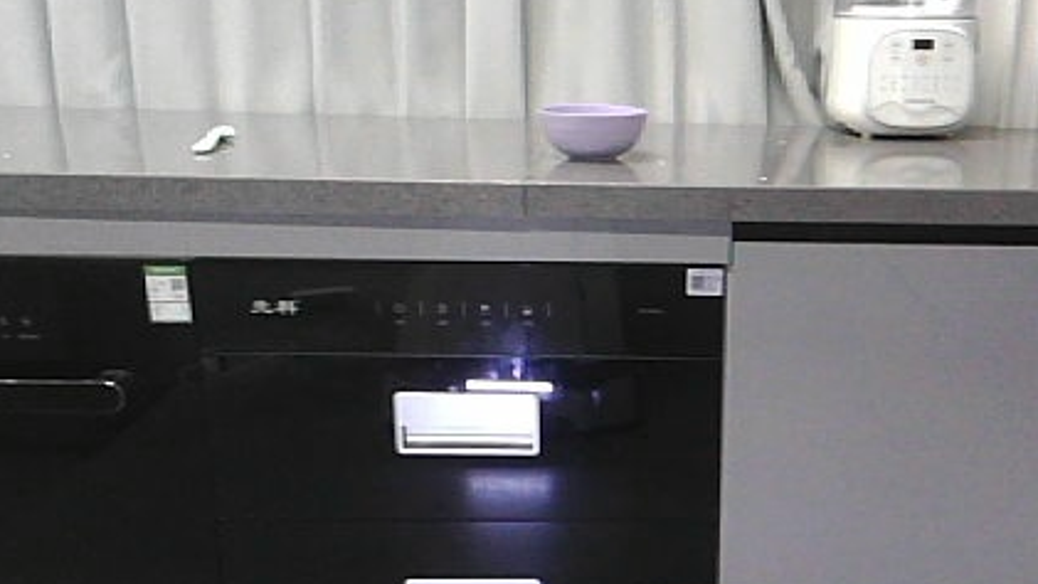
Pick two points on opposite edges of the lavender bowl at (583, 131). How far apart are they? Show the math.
Physical size: about 11.1 cm
Edges: (546, 131), (639, 131)
Size in pixels = 639 - 546 = 93 px
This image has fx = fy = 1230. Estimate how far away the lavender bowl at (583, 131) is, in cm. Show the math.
Depth = focal length * physical size / size in pixels = 1230 * 11.1 / 93 = 146.8 cm
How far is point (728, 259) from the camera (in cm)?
137.5
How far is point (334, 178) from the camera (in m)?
1.329
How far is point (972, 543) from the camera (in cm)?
149.2
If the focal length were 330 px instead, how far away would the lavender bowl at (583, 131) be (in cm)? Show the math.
Depth = focal length * physical size / size in pixels = 330 * 11.1 / 93 = 39.4 cm
